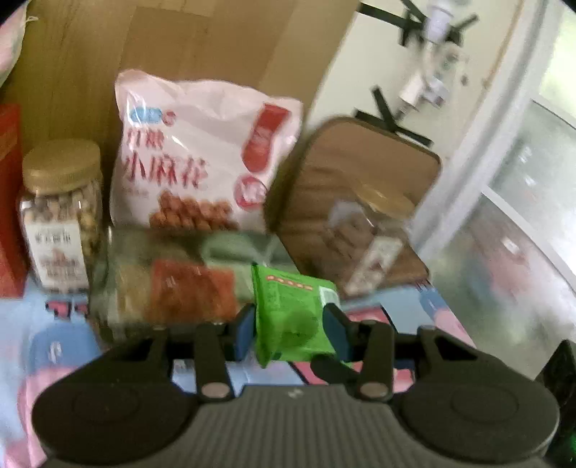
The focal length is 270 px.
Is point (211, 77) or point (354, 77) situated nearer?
point (211, 77)

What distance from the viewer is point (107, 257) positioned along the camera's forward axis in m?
0.204

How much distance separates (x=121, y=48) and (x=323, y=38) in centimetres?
24.9

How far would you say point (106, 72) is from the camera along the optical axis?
0.624 ft

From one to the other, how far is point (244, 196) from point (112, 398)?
0.276m

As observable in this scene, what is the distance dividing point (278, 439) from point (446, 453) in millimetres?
35

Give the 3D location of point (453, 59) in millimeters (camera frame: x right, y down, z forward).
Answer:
(257, -305, 297)

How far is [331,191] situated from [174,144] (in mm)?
273

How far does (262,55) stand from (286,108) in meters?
0.079

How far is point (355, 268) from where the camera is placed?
1.150 feet

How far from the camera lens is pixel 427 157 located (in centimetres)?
48.7

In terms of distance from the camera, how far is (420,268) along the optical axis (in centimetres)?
56.8

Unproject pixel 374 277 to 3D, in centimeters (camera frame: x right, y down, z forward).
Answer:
(11.6, 4.3, 37.7)

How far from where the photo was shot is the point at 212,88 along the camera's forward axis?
0.255m

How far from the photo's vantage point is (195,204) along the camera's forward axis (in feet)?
0.902

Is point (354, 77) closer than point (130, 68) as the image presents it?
No

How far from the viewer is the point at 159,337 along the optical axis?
8.2 centimetres

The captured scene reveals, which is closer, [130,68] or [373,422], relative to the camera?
[373,422]

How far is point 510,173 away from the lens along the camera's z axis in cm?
44.1

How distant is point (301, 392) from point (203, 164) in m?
0.261

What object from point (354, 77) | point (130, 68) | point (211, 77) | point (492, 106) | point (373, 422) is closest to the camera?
point (373, 422)

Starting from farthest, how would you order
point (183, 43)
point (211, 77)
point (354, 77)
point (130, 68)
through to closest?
point (354, 77) > point (211, 77) > point (183, 43) > point (130, 68)

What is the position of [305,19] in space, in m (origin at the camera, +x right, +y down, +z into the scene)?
(0.013, -0.281, 0.242)
